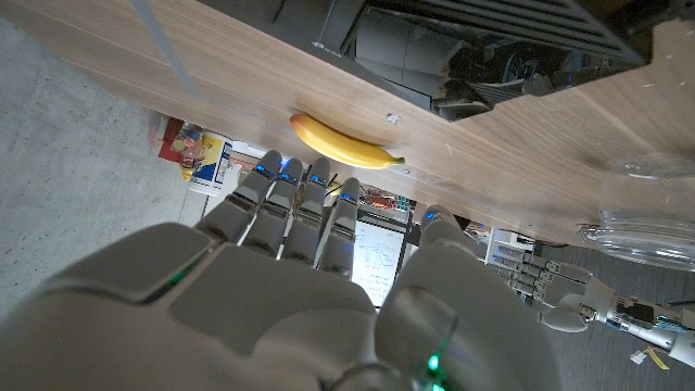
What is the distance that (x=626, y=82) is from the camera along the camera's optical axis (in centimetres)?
15.8

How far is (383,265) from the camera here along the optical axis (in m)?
2.567

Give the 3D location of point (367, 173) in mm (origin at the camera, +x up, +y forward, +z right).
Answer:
(69, 639, 66)

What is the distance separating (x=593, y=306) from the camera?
0.471 m

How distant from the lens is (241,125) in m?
0.513

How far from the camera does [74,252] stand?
59.1cm

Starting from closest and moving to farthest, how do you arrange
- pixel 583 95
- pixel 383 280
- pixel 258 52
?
1. pixel 583 95
2. pixel 258 52
3. pixel 383 280

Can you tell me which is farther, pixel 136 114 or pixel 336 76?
pixel 136 114

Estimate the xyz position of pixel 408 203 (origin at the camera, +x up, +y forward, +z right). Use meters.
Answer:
(-0.010, 1.131, 0.311)

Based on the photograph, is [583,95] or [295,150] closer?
[583,95]

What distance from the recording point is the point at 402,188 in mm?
712

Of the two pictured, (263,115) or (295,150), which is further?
(295,150)

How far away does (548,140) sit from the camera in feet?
0.824

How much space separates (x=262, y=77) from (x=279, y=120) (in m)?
0.128

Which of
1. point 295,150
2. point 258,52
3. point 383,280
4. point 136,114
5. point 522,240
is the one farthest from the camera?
point 383,280

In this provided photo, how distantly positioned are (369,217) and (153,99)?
217.8 centimetres

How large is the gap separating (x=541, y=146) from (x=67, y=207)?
0.868 m

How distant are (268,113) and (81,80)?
16.06 inches

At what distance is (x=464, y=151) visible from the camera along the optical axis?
33.8cm

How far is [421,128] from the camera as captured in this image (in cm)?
30.3

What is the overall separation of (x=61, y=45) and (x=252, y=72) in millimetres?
331

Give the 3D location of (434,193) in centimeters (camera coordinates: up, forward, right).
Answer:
(1.9, 66.4, 25.4)

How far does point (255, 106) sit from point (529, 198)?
0.527 metres
